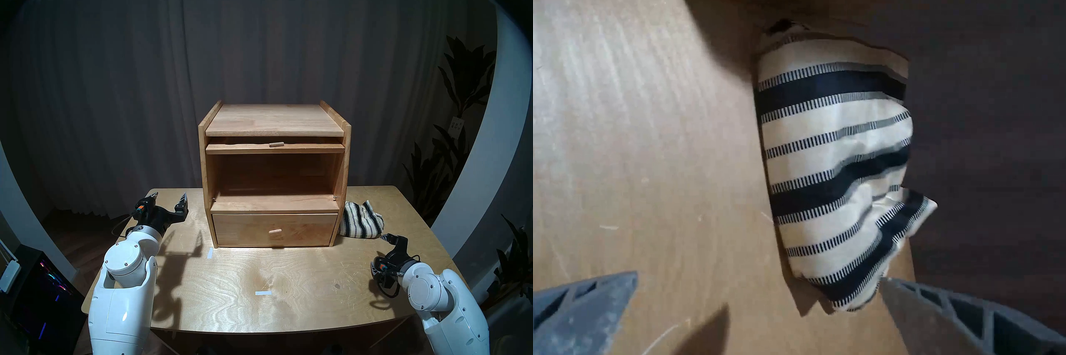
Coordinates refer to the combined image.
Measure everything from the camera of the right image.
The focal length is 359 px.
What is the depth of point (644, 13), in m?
0.14
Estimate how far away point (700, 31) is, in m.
0.17
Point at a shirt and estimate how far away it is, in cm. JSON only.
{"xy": [834, 166], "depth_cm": 21.1}
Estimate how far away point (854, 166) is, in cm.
23.0
